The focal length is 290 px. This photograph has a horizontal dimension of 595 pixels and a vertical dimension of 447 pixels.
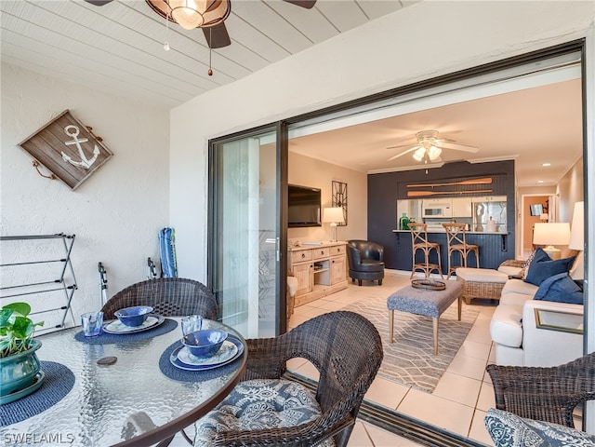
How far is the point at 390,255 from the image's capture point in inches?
283

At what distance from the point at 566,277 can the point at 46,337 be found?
331 cm

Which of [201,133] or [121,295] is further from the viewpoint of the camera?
[201,133]

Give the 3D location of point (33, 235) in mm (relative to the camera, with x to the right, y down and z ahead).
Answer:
(-2288, 101, 2539)

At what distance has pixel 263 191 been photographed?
106 inches

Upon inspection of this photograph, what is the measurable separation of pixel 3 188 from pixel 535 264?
543 cm

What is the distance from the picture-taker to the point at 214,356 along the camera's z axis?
110 cm

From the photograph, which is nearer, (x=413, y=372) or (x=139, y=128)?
(x=413, y=372)

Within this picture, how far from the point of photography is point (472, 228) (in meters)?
6.41

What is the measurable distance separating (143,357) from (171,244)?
241 cm

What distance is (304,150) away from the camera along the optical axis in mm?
5160

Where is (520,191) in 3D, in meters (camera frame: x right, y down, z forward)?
(8.11, -1.17, 10.66)

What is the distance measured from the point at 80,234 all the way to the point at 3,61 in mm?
1516

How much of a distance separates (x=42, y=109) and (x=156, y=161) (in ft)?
3.48

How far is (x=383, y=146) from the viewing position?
4992mm

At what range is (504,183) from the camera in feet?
19.1

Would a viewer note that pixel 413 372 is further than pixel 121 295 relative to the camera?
Yes

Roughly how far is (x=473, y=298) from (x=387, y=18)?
13.9ft

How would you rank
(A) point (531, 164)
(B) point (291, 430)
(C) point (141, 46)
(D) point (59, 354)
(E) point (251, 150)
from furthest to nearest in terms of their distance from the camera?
(A) point (531, 164), (E) point (251, 150), (C) point (141, 46), (D) point (59, 354), (B) point (291, 430)

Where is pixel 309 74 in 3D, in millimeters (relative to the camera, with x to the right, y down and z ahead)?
(89, -1133, 2234)

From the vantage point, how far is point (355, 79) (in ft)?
6.53

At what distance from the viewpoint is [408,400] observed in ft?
6.71

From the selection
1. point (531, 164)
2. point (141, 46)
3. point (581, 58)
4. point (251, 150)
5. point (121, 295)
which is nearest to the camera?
point (581, 58)
